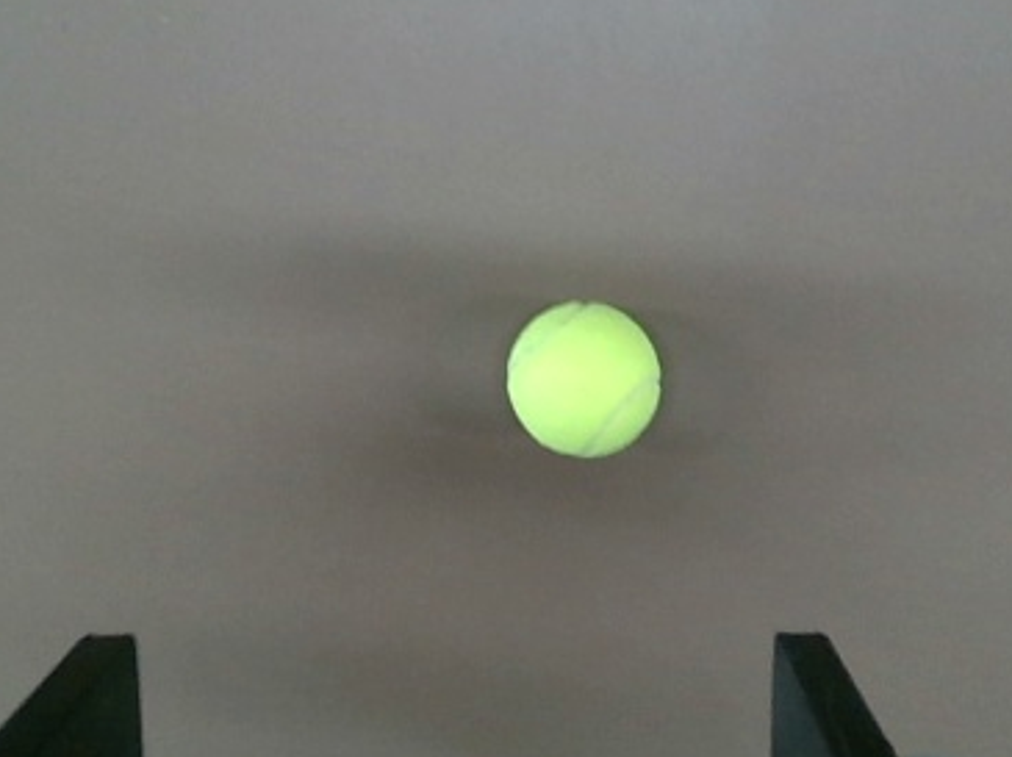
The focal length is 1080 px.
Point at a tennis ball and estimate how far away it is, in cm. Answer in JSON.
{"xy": [583, 370], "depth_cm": 44.5}
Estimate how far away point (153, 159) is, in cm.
48.5
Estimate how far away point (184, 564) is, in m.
0.523
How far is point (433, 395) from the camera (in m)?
0.500
